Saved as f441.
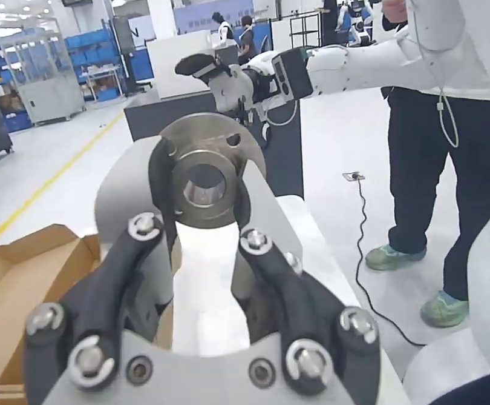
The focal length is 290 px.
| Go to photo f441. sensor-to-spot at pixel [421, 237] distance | 5 feet |
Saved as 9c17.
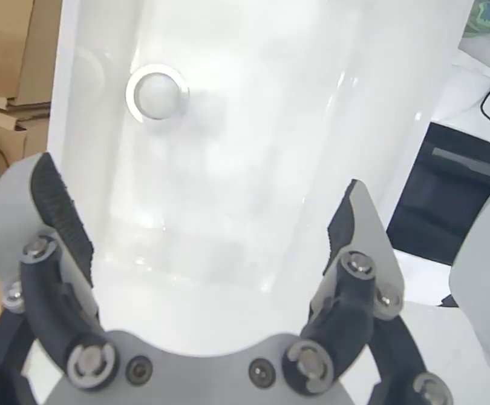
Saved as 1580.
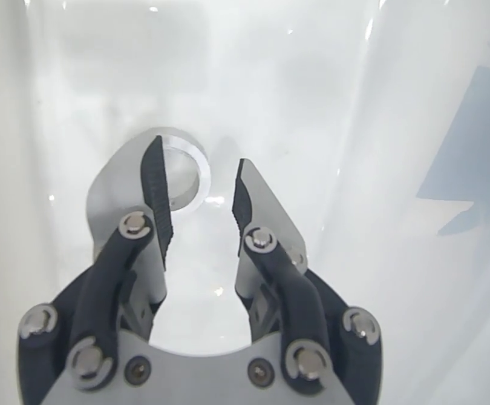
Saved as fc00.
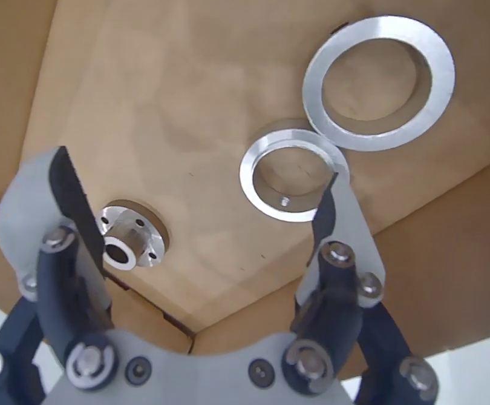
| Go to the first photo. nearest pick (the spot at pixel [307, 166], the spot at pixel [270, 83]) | the spot at pixel [270, 83] |
